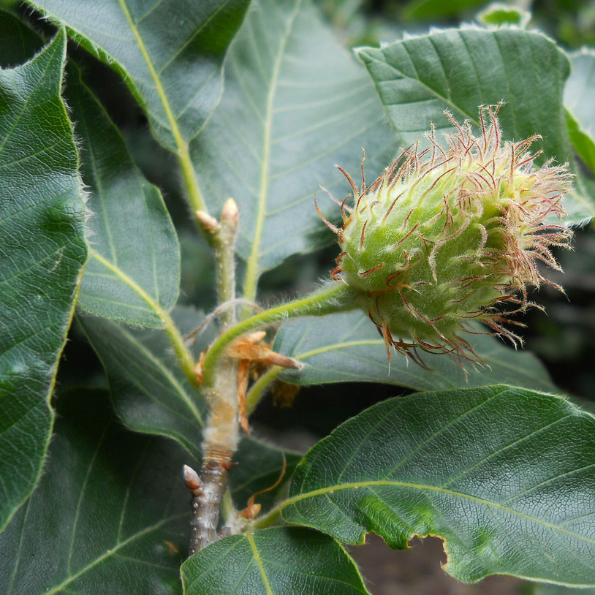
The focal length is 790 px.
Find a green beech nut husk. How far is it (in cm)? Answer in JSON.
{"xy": [450, 236], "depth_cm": 8.1}
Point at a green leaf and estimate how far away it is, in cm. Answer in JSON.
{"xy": [498, 489], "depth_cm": 8.3}
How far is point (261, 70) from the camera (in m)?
0.124
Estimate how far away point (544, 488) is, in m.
0.083
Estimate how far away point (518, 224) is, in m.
0.082
